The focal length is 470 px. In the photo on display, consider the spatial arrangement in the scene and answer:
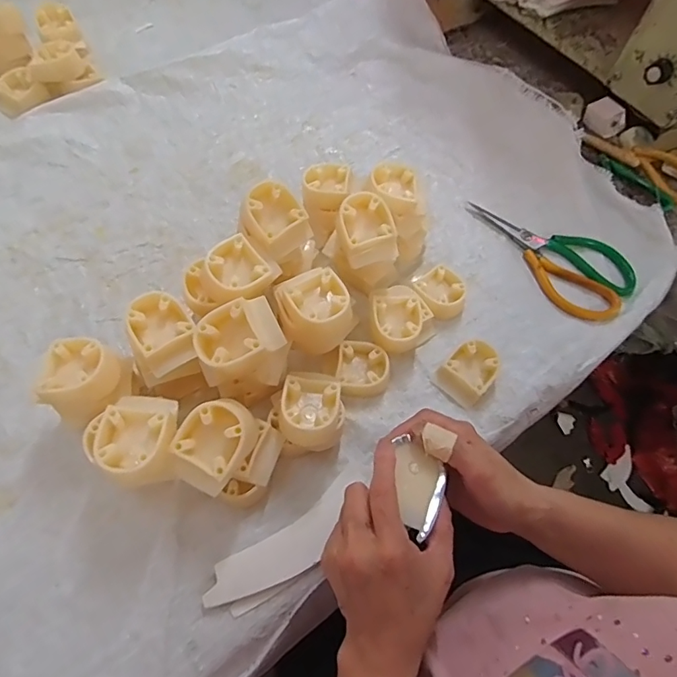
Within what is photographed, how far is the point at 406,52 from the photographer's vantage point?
2.129 feet

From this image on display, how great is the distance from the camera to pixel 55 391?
13.32 inches

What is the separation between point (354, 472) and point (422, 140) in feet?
1.403

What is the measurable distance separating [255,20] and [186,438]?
0.641 m

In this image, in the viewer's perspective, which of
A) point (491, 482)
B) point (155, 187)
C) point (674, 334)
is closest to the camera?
point (491, 482)

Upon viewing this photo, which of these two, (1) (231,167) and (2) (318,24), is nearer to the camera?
(1) (231,167)

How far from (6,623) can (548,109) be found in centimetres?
74.3

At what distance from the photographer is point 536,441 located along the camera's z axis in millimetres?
1198

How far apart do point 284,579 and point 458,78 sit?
24.97 inches

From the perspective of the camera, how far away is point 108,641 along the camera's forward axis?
0.334 meters

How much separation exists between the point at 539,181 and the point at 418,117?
0.576 feet

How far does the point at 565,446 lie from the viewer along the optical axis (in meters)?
1.185

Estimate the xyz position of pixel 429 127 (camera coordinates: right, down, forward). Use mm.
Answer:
(118, -273, 610)

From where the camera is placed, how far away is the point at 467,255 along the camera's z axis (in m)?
0.525

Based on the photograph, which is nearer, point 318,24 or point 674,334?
point 318,24

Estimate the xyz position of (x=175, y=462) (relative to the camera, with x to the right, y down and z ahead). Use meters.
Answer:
(-0.114, 0.087, 0.330)

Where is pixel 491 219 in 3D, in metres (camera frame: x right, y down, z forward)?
(0.177, -0.137, 0.541)

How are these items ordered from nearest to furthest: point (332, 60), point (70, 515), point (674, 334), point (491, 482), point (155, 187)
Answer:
1. point (491, 482)
2. point (70, 515)
3. point (155, 187)
4. point (332, 60)
5. point (674, 334)

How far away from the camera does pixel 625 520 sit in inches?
13.70

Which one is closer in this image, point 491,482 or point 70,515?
point 491,482

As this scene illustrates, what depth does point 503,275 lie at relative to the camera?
0.512 meters

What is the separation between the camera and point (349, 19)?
0.661 meters

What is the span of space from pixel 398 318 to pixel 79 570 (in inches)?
13.07
